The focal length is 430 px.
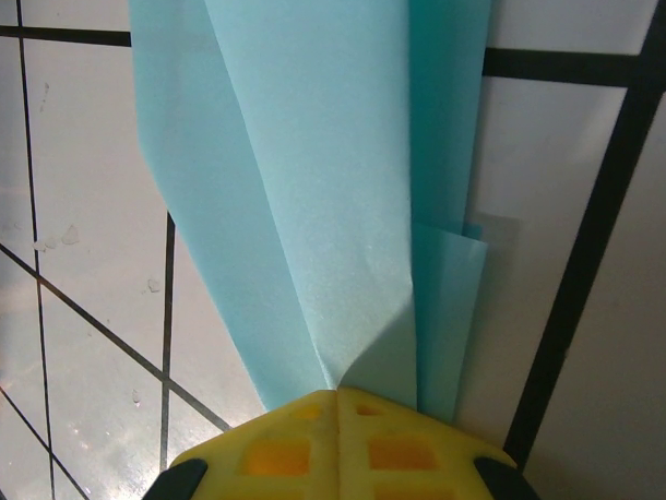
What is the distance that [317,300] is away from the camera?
8.8cm

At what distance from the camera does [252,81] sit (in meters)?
0.09

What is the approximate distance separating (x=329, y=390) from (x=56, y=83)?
0.475ft

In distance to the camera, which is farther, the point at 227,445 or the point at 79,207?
the point at 79,207

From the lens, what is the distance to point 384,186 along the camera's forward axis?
0.07m

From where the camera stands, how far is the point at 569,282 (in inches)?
2.51

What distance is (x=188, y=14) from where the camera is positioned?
10.1 cm

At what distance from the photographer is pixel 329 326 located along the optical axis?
0.287 feet

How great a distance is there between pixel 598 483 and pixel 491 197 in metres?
0.05

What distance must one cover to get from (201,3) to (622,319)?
10.4cm

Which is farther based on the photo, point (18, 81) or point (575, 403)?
point (18, 81)

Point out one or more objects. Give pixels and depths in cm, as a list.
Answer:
- folded layers [318,183]: 8.1 cm

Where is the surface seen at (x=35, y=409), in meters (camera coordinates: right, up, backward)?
(-0.160, -0.086, -0.226)

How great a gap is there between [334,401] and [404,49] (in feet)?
0.21

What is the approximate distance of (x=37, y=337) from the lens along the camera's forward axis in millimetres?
205

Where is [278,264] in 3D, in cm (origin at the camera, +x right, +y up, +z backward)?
(-1.2, -0.3, -9.6)

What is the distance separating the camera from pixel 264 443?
7.1 centimetres

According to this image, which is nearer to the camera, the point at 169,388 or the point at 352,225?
the point at 352,225
